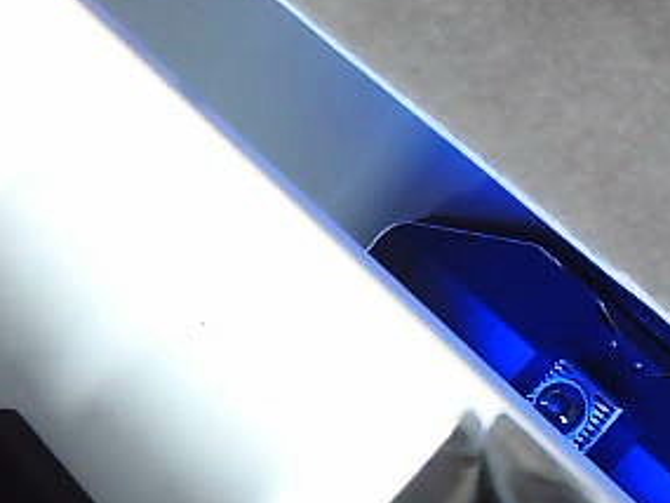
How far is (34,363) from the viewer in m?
0.414

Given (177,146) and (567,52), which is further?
(177,146)

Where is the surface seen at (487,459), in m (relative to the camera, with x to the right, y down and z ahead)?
(0.017, 0.023, 0.116)

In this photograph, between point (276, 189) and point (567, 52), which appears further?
point (276, 189)

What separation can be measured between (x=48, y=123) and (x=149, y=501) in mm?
147

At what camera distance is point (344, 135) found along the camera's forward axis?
1225 millimetres

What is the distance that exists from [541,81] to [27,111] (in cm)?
20.3

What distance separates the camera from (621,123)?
323 mm

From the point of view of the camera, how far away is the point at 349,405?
0.349 meters

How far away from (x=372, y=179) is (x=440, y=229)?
19.0 centimetres

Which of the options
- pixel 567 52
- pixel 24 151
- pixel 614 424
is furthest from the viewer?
pixel 614 424

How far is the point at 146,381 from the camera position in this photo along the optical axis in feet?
1.275

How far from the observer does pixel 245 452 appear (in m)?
0.367

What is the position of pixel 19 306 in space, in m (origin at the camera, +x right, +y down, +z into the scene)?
(-0.116, 0.021, 0.419)

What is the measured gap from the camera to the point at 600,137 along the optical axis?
32.6 centimetres

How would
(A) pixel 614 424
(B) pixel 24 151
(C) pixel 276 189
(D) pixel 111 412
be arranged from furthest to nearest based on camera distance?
1. (A) pixel 614 424
2. (B) pixel 24 151
3. (D) pixel 111 412
4. (C) pixel 276 189

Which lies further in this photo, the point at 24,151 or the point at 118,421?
the point at 24,151

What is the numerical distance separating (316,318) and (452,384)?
0.175 ft

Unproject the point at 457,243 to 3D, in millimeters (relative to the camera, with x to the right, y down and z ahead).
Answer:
(117, -8, 1013)

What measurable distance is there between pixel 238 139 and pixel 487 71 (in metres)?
0.094

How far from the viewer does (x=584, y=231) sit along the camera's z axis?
325 millimetres

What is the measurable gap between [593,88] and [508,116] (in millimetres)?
29

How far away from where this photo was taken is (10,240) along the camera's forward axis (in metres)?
0.424
